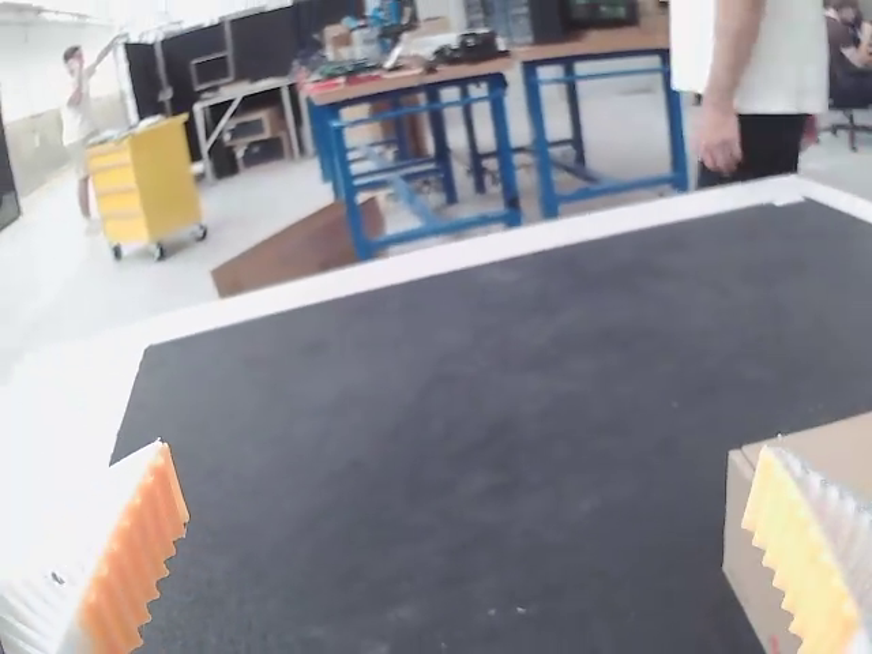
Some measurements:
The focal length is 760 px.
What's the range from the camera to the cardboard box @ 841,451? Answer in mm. 335
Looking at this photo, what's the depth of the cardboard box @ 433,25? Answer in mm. 3948
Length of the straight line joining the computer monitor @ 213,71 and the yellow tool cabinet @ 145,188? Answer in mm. 3458
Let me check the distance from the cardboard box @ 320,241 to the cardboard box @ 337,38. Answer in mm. 3583
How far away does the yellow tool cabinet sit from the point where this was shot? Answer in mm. 4480
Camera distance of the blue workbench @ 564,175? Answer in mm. 4100
